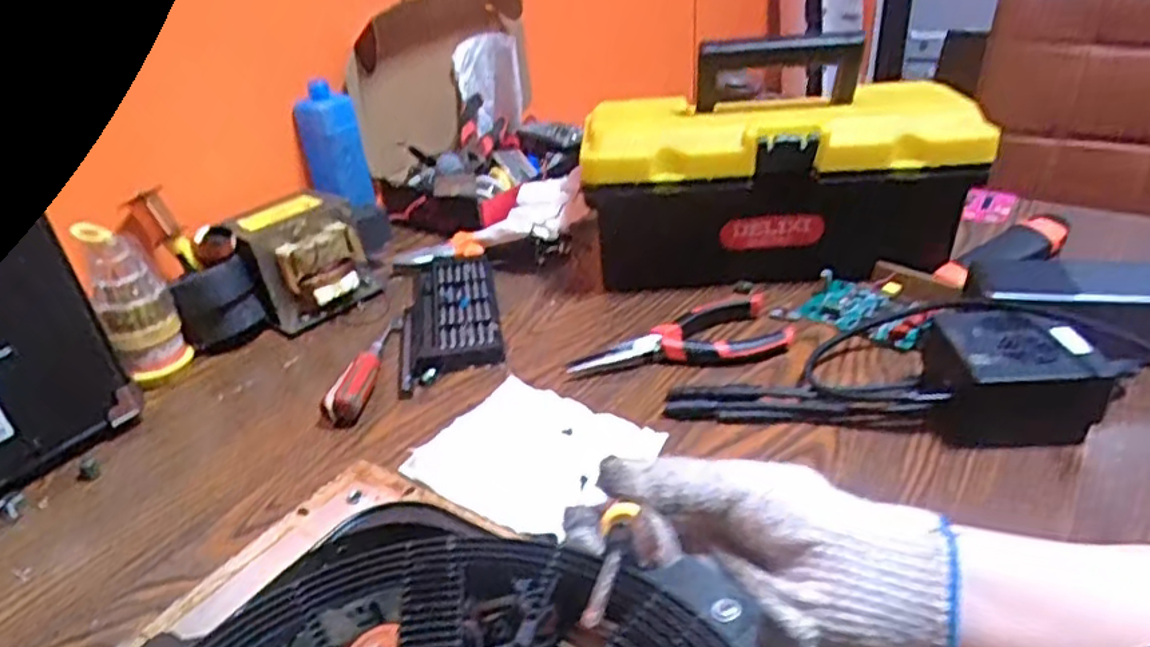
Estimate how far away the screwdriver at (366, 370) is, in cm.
53.4
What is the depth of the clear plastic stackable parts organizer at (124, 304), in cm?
52.7
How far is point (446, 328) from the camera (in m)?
0.571
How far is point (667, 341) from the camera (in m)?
0.517
